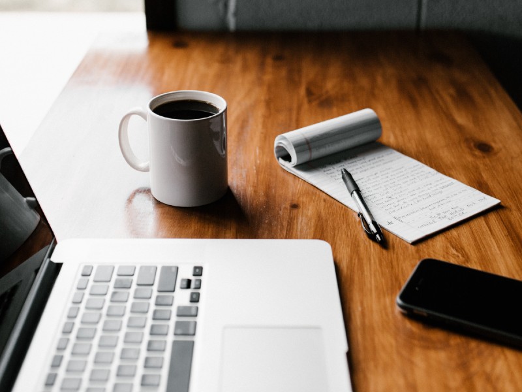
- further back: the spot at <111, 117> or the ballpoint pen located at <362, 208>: spot at <111, 117>
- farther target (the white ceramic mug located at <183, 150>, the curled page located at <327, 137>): curled page
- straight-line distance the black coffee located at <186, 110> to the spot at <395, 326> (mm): 301
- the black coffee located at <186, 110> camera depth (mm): 838
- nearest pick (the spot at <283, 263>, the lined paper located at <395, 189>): spot at <283, 263>
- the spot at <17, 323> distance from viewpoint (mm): 679
